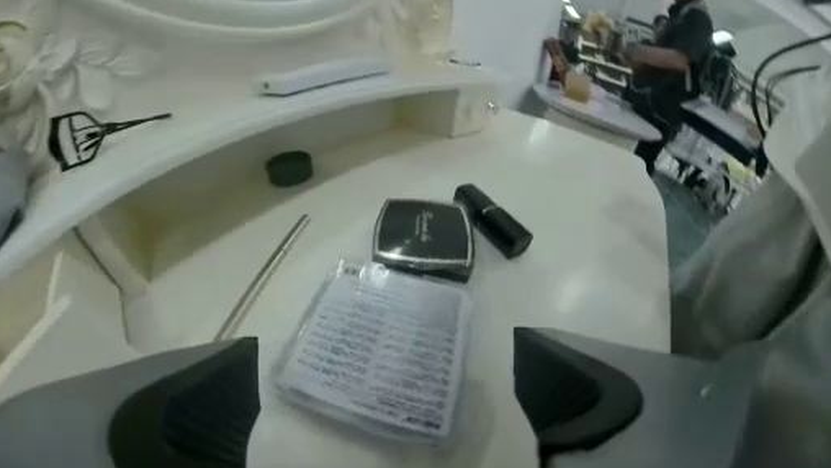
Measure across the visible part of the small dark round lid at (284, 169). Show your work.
True size ≈ 4.9 cm
Edge pixels: (265, 169), (313, 169)
Apparent size = 313 − 265 = 48 px
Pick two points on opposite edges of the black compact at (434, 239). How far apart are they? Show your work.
True size ≈ 6.6 cm
Edge pixels: (373, 232), (474, 244)
Apparent size = √((474 − 373)² + (244 − 232)²) = 102 px
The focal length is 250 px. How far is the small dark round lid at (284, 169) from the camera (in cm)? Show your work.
Depth = focal length × true size ÷ apparent size = 250 × 4.9 ÷ 48 = 25.5 cm
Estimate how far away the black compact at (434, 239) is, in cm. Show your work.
Depth = focal length × true size ÷ apparent size = 250 × 6.6 ÷ 102 = 16.2 cm
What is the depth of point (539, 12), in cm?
71.3
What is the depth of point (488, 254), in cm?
17.0
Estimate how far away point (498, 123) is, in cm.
41.8
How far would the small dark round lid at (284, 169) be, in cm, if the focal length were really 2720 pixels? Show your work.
Depth = focal length × true size ÷ apparent size = 2720 × 4.9 ÷ 48 = 277.7 cm
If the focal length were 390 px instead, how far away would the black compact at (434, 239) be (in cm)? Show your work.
Depth = focal length × true size ÷ apparent size = 390 × 6.6 ÷ 102 = 25.2 cm
